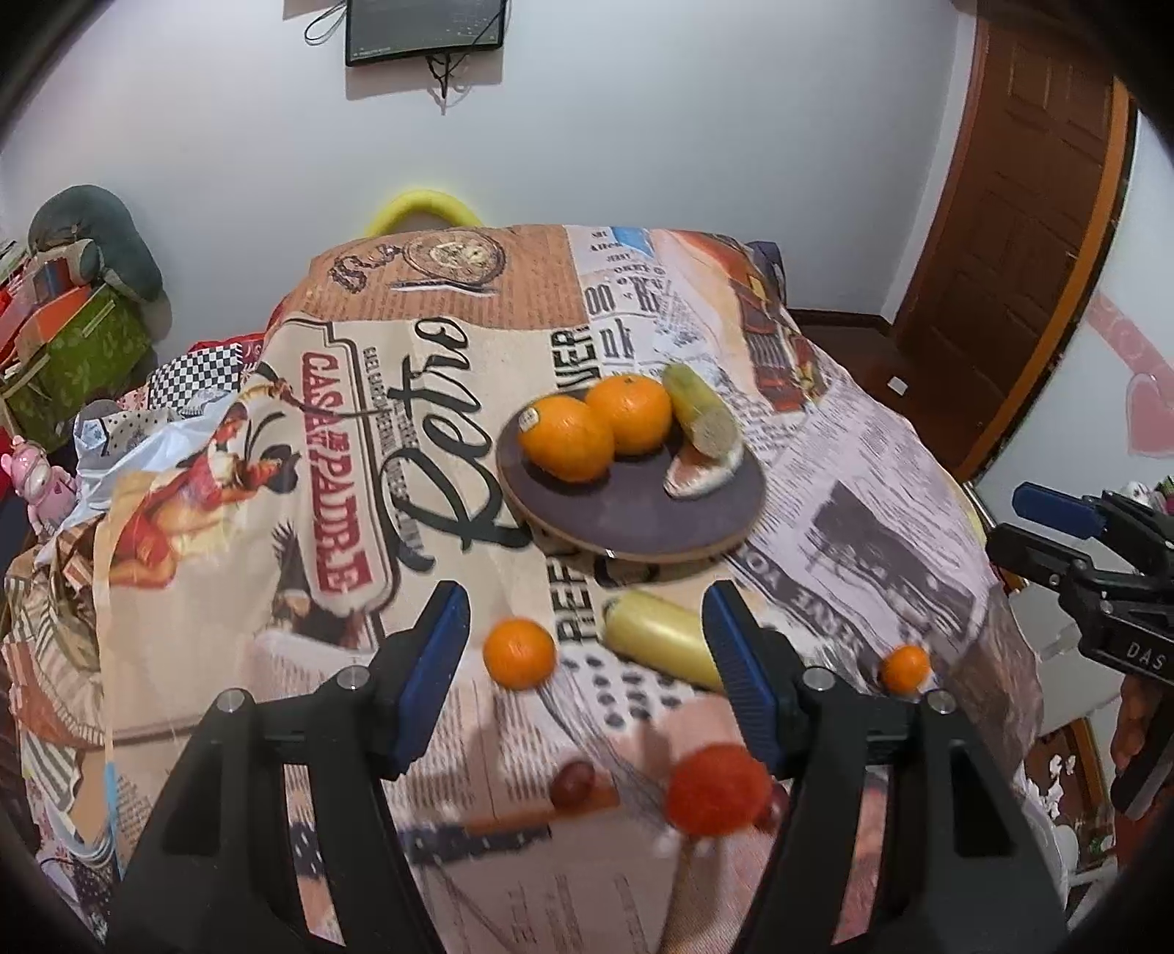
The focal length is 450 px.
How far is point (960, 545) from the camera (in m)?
0.30
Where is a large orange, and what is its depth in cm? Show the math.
Location: (633, 402)
Edges: (614, 376), (657, 448)
Apparent span = sqrt((657 - 614)^2 + (448 - 376)^2) = 84 px
True span ≈ 6.1 cm
Distance = focal length * true span / apparent span = 450 * 6.1 / 84 = 32.7 cm
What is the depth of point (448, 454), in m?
0.32
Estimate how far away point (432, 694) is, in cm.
8.2
